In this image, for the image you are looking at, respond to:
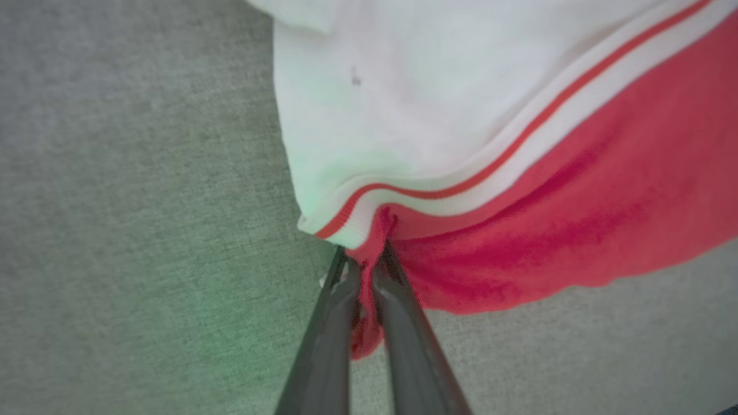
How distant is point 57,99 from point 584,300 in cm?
19.5

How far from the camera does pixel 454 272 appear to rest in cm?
9.9

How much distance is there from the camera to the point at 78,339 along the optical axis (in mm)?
89

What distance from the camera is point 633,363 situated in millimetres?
125

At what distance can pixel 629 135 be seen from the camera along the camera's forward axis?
91 mm

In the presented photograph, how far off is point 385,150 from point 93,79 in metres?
0.085

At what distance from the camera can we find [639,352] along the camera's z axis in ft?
0.405

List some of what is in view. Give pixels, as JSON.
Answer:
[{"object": "striped hem band", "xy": [519, 149]}]

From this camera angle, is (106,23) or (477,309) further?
(477,309)

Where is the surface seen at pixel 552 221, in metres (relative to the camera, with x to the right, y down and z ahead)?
(0.065, 0.009, 0.097)

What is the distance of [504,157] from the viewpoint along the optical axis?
8.8 centimetres

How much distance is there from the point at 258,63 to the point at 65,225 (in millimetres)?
78

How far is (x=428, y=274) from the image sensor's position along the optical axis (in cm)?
9.9

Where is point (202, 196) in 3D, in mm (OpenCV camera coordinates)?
(-50, 0, 85)

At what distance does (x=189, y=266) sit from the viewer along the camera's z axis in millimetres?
89

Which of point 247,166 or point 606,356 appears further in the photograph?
point 606,356

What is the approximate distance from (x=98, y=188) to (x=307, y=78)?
0.071 meters
